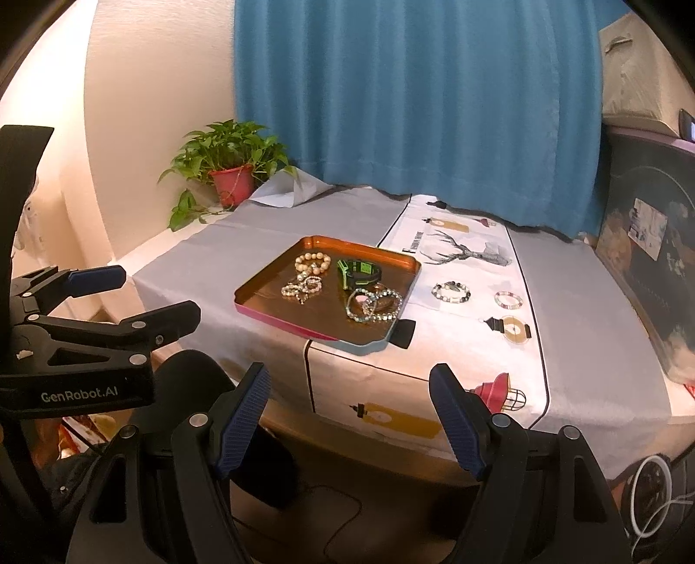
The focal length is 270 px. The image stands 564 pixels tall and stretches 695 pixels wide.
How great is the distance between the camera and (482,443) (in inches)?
2.57

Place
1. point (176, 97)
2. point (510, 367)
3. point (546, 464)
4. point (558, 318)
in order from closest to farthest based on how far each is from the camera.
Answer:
1. point (546, 464)
2. point (510, 367)
3. point (558, 318)
4. point (176, 97)

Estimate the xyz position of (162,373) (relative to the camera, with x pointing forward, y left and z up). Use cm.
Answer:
(29.0, 25.4, -11.0)

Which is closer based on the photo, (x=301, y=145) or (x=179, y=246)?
(x=179, y=246)

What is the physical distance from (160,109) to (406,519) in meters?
1.38

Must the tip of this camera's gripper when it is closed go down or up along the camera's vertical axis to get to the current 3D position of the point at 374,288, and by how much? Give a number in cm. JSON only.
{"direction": "up", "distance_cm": 4.4}

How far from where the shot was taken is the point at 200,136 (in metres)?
0.64

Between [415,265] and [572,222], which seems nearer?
[415,265]

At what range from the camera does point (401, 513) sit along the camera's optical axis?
20.62 inches

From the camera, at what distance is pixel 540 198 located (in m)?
0.59

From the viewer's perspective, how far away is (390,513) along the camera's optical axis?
527mm

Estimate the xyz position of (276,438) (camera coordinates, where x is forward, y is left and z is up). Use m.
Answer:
(0.703, 0.215, -0.439)

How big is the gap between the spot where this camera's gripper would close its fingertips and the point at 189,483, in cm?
9.3

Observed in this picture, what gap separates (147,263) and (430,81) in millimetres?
947

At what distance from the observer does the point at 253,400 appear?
9.4 centimetres

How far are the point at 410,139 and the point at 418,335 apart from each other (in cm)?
64.7

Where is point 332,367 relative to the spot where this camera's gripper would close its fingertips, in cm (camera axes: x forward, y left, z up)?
(20.3, 2.2, -5.8)

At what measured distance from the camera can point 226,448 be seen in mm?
67

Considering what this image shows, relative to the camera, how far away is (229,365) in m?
0.45

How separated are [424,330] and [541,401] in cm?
19.4

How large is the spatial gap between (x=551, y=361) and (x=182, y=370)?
0.52 m

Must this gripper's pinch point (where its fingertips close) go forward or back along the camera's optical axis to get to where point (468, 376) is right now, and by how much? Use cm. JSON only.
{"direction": "forward", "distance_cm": 16.4}

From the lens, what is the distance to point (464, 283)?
45.5 centimetres

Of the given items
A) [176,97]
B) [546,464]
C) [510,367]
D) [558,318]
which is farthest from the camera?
[176,97]

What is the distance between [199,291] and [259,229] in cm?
27.5

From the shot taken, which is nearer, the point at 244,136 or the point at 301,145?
the point at 244,136

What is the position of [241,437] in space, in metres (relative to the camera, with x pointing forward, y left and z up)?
(0.079, 0.037, -0.050)
